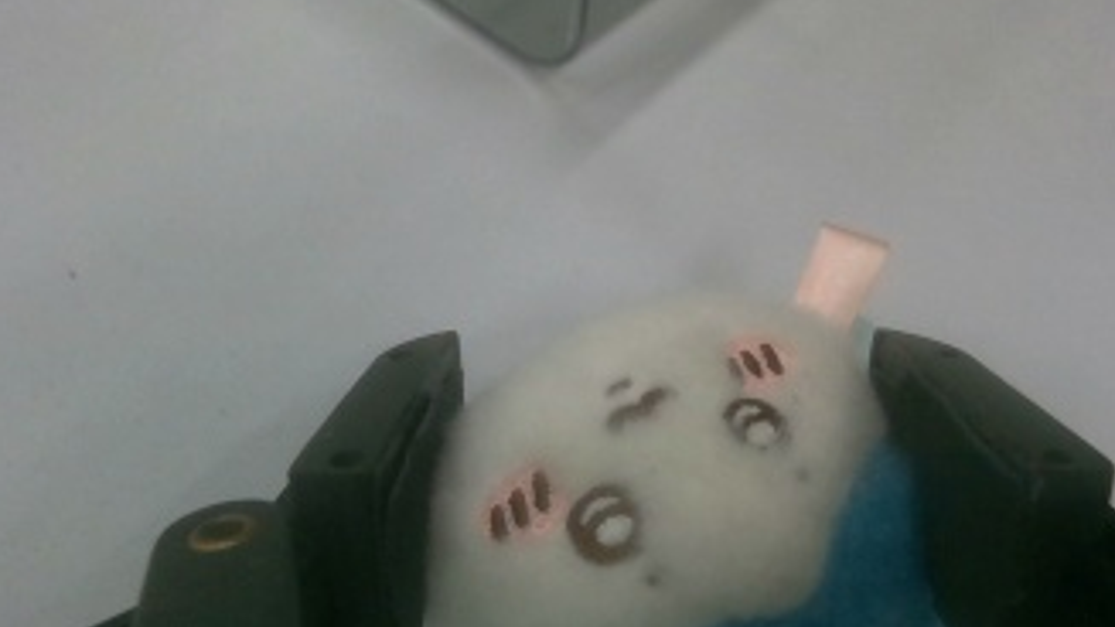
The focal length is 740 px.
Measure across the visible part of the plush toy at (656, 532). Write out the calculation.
Physical span ≈ 5.4 cm
Endpoints: (431, 577), (909, 482)
Apparent span = √((909 − 431)² + (577 − 482)²) = 487 px
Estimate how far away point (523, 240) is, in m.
0.141
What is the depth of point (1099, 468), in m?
0.065
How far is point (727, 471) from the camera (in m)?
0.077
